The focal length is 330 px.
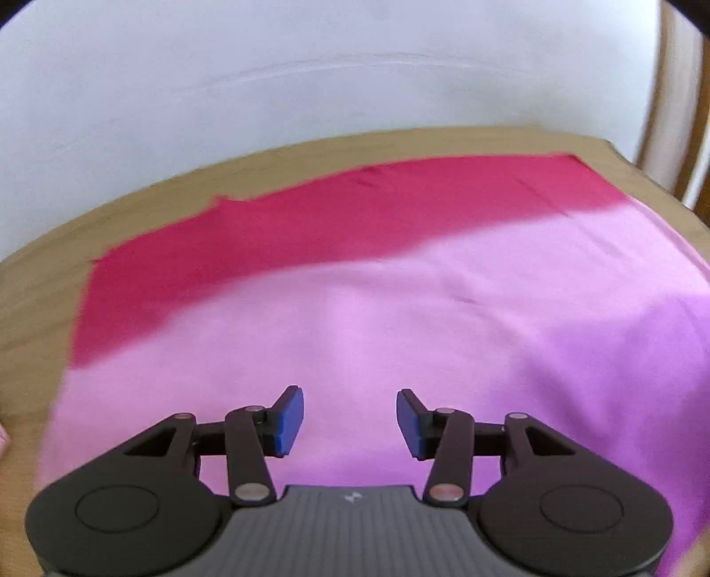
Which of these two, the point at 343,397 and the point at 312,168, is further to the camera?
the point at 312,168

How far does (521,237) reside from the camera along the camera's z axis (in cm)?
36.2

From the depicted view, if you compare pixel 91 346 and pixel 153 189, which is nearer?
pixel 91 346

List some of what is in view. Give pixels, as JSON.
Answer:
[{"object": "white wall", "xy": [310, 66]}, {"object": "wooden table", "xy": [45, 284]}]

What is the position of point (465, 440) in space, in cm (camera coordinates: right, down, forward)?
(2.9, 3.5, 8.0)

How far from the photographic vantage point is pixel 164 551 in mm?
37

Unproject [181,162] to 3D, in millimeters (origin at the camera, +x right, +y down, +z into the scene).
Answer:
(-349, -294, 540)

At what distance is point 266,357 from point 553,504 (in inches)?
9.89

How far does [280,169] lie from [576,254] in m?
0.476

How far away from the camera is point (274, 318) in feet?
0.974

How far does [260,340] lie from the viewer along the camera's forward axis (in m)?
0.283

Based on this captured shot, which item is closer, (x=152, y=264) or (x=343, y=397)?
(x=343, y=397)

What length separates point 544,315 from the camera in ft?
0.925

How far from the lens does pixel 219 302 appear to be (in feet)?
1.034

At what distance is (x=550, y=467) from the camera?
0.197 ft

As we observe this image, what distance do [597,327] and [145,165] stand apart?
30.50 inches

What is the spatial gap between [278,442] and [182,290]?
30.3cm

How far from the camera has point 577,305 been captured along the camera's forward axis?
0.945ft
